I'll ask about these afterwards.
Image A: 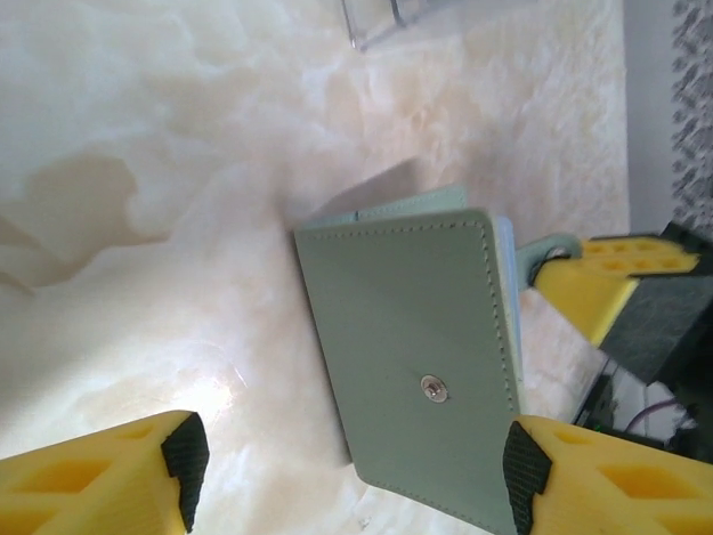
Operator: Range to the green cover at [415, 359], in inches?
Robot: approximately 5.5 inches
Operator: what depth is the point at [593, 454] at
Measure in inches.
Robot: approximately 2.8 inches
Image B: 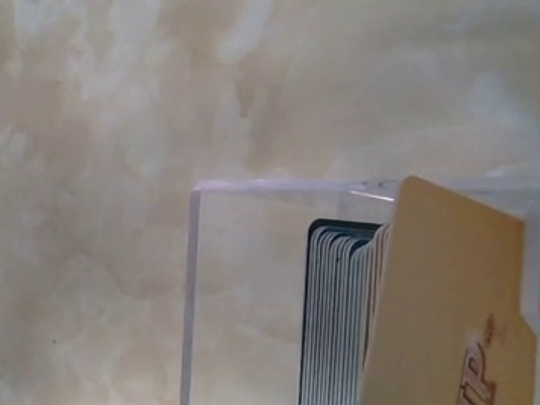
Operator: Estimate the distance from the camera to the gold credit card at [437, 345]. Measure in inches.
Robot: approximately 4.5 inches
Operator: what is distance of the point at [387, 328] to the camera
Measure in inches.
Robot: approximately 4.1 inches
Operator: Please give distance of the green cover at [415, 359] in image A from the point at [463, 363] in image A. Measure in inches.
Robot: approximately 0.7 inches
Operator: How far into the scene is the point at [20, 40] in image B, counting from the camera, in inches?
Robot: approximately 11.0 inches
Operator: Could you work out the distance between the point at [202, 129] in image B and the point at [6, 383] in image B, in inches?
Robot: approximately 6.1 inches
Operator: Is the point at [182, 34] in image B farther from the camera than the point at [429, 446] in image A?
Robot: yes
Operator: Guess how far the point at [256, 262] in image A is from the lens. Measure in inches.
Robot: approximately 5.8 inches
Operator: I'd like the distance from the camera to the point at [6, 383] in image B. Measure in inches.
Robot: approximately 10.4 inches
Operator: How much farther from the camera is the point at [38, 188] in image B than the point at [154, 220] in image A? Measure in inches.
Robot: 5.5 inches
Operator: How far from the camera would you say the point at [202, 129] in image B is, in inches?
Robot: approximately 8.5 inches
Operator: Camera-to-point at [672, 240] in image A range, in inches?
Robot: approximately 8.5 inches
